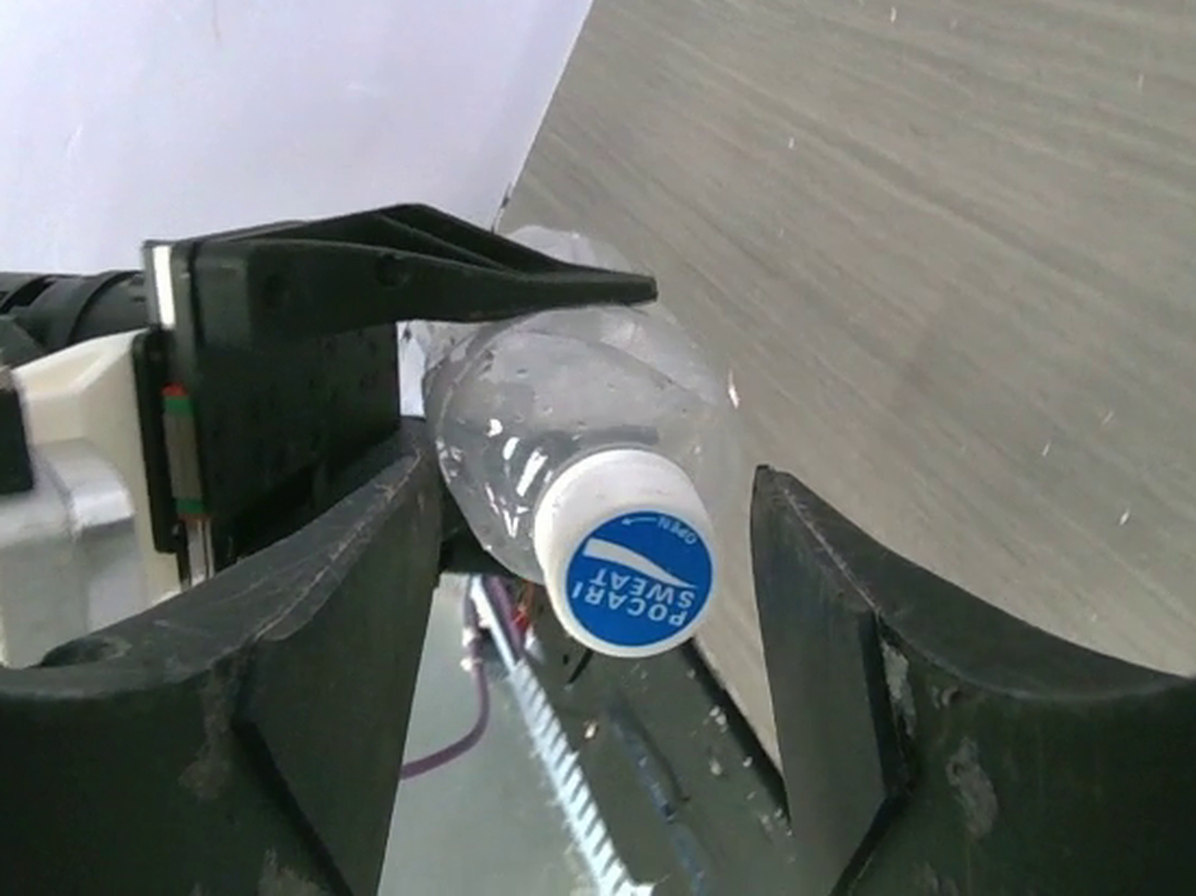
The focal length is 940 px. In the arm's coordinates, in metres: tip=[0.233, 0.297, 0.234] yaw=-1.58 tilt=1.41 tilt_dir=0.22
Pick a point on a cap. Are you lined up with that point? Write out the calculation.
Cap: at (620, 514)
Spot straight below the gripper: (621, 489)
Error right in the image ≈ 0.001 m
Error up in the image ≈ -0.005 m
Image right, in the arm's axes = (cos(yaw), sin(yaw)) = (cos(-1.58), sin(-1.58)) = (-0.009, -1.000)
Image up, in the arm's axes = (-sin(yaw), cos(yaw)) = (1.000, -0.009)
Move = error right × image right + error up × image up = 0.001 × (-0.009, -1.000) + (-0.005) × (1.000, -0.009) = (-0.005, -0.001) m
Goal = tip + move = (0.233, 0.297) + (-0.005, -0.001) = (0.228, 0.296) m
Length of the move = √((-0.005)² + (-0.001)²) = 0.005 m
Lined up (within 0.02 m)? 0.005 < 0.02, so yes
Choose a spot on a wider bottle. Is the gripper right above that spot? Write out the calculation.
Wider bottle: at (581, 407)
Spot straight below the gripper: (621, 489)
Error right in the image ≈ -0.029 m
Error up in the image ≈ 0.026 m
Image right, in the arm's axes = (cos(yaw), sin(yaw)) = (cos(-1.58), sin(-1.58)) = (-0.009, -1.000)
Image up, in the arm's axes = (-sin(yaw), cos(yaw)) = (1.000, -0.009)
Move = error right × image right + error up × image up = -0.029 × (-0.009, -1.000) + 0.026 × (1.000, -0.009) = (0.026, 0.029) m
Goal = tip + move = (0.233, 0.297) + (0.026, 0.029) = (0.259, 0.326) m
Length of the move = √(0.026² + 0.029²) = 0.039 m
Lined up (within 0.02 m)? 0.039 ≥ 0.02, so no
